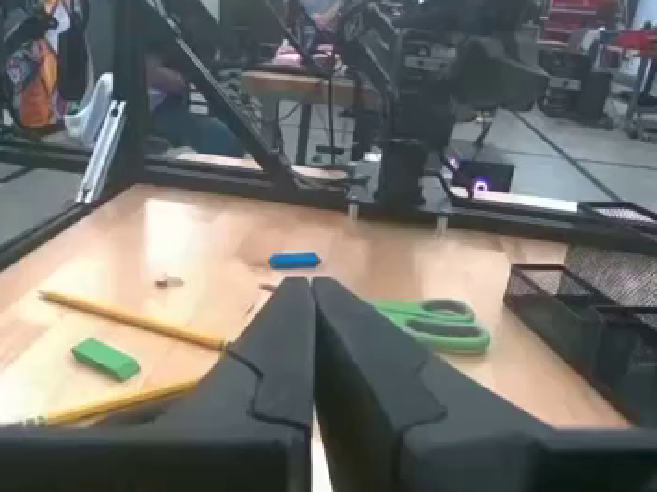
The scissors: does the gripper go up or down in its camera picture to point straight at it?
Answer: down
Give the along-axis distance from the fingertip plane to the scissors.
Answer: 33.3 centimeters
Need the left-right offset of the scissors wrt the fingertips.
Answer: right by 13.9 centimeters
